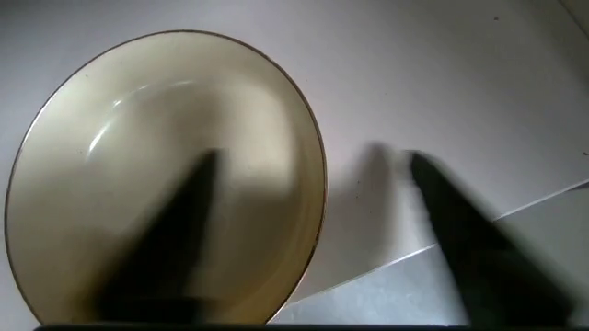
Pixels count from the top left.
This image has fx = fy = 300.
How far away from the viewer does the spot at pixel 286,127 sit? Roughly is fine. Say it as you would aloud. Six inches
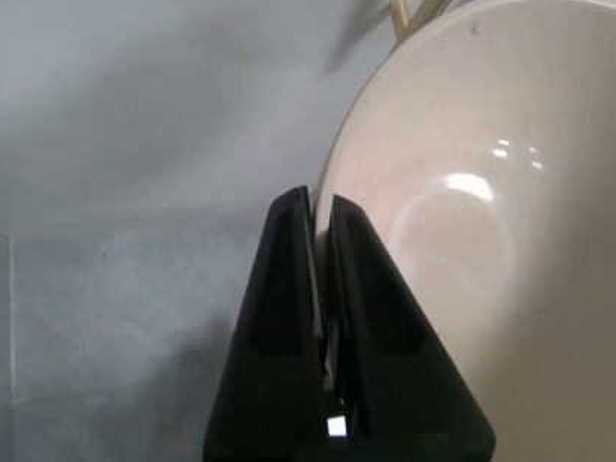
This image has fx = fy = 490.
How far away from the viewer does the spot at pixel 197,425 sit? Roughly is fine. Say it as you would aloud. Twenty-eight inches
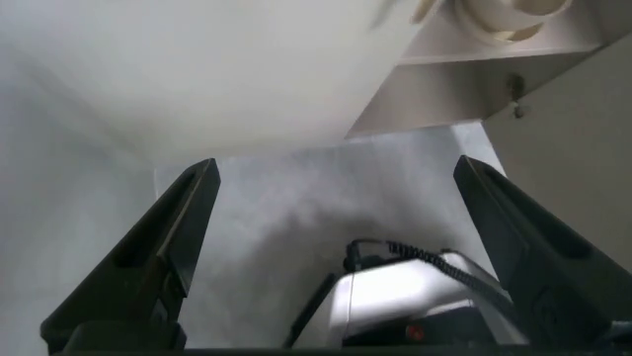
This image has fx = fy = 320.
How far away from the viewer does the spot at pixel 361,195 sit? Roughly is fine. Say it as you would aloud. Thirty-two inches
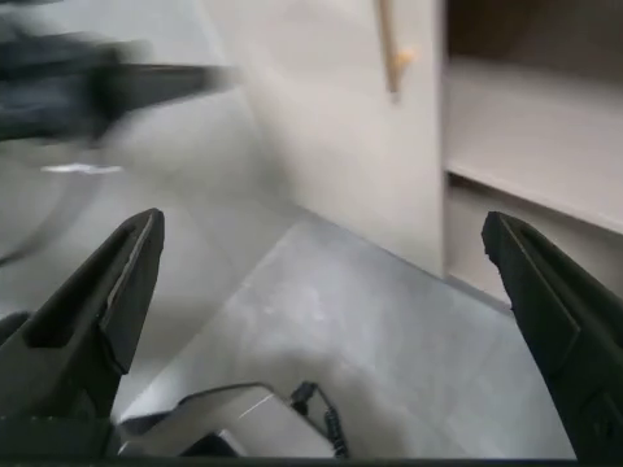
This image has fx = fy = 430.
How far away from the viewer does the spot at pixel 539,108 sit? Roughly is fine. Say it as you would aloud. Twenty-four inches
